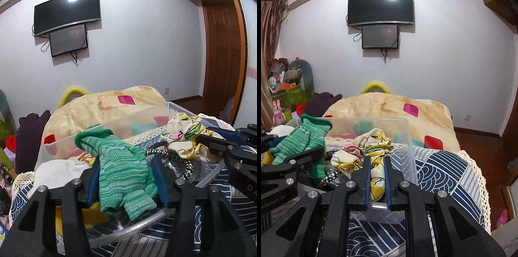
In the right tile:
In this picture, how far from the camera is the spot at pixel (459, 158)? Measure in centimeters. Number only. 21.5
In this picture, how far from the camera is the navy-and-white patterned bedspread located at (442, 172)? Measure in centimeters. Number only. 17.5
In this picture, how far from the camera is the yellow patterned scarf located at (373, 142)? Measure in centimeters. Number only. 13.1
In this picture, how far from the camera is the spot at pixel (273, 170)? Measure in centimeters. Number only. 6.6
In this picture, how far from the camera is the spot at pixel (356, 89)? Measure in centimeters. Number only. 142.8
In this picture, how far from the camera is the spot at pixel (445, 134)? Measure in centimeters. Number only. 54.7
